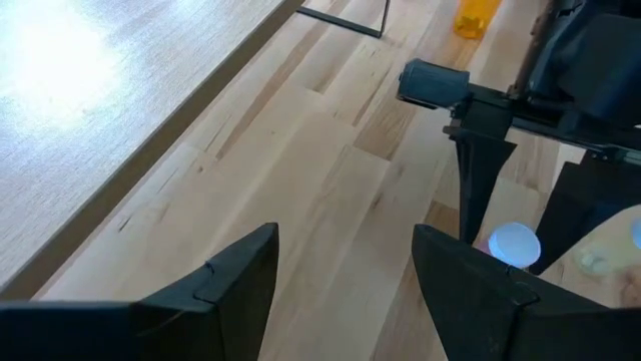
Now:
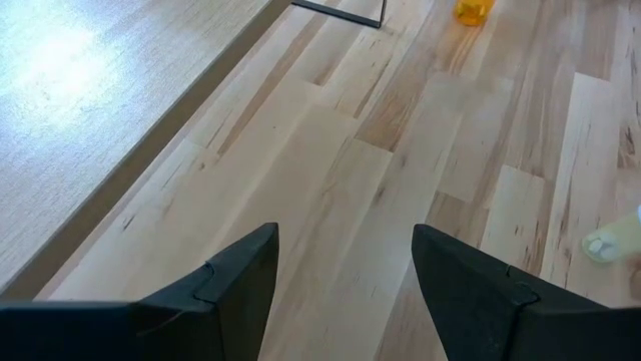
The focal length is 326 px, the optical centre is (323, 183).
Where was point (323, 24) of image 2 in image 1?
[324, 32]
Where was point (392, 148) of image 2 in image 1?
[389, 157]
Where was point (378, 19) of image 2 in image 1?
[378, 29]
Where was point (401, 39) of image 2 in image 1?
[401, 49]
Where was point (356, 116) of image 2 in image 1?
[354, 124]
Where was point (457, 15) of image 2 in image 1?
[456, 28]
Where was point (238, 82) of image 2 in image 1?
[239, 87]
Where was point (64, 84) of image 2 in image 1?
[68, 86]
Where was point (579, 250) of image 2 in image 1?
[572, 262]
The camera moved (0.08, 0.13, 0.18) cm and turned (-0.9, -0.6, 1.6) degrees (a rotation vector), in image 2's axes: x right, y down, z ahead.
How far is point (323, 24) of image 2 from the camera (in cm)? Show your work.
In image 1: (324, 32)
Lens distortion: small
With the camera's turn undone = (324, 32) rotated by (0.9, 0.6, -1.6) degrees = (323, 26)
Disparity in y = 26 - 24 = 2 px, too small to triangulate
Depth ≈ 37.1 cm
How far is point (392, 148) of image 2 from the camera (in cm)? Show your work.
In image 1: (389, 157)
Lens distortion: small
With the camera's turn undone = (389, 157) rotated by (0.9, 0.6, -1.6) degrees = (392, 150)
Disparity in y = 150 - 148 = 2 px, too small to triangulate
Depth ≈ 28.7 cm
